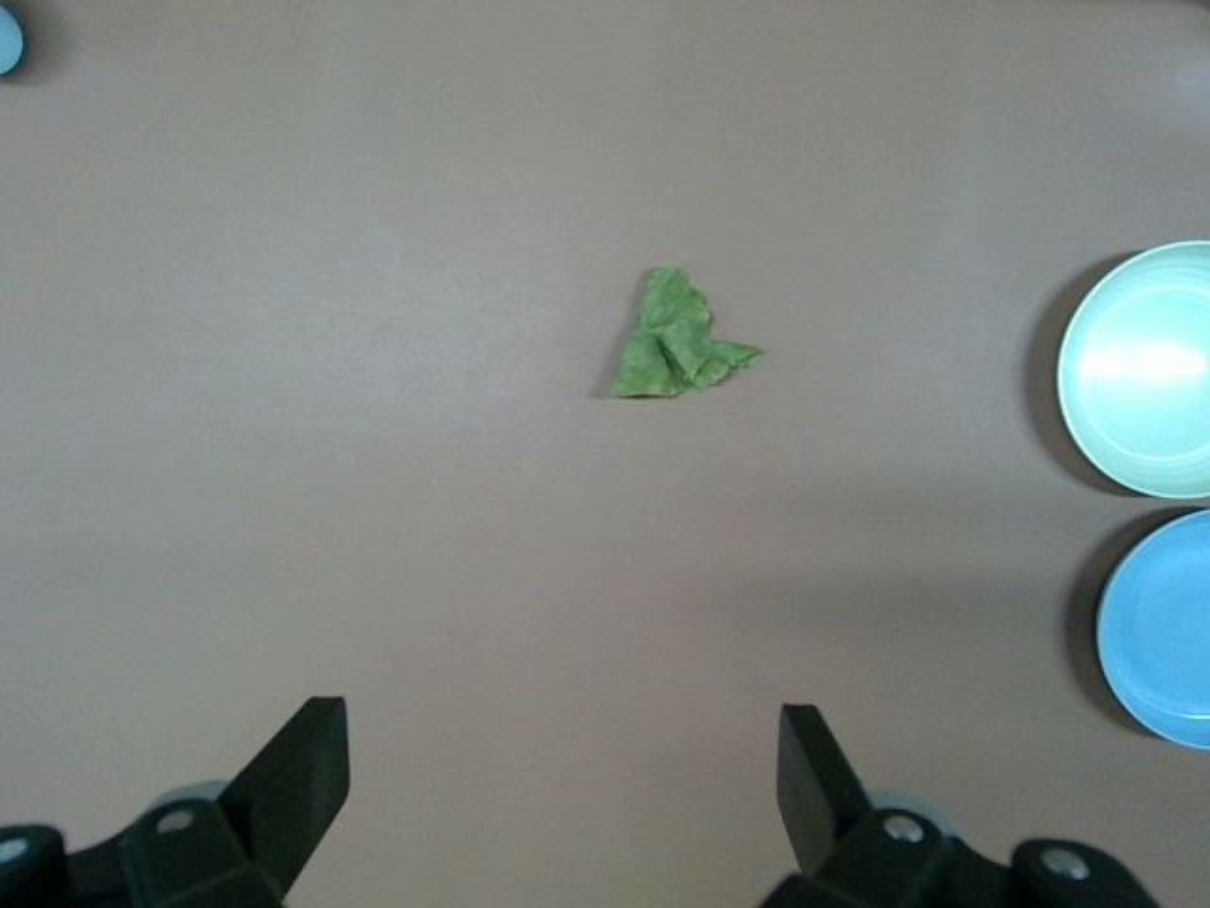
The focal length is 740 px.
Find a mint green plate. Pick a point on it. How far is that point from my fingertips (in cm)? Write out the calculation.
Where the fingertips would meet: at (564, 739), depth ≈ 16.4 cm
Mint green plate: at (1137, 341), depth ≈ 57.6 cm
Forward = object depth - fingertip depth = 57.6 - 16.4 = 41.2 cm
Right of the fingertips ≈ 42.8 cm
Down from the fingertips ≈ -15.8 cm
Total distance = √(forward² + right² + down²) = √(41.2² + 42.8² + (-15.8)²) = 61.5 cm
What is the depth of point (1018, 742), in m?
0.613
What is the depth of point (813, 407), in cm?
60.0
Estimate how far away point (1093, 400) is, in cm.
57.9
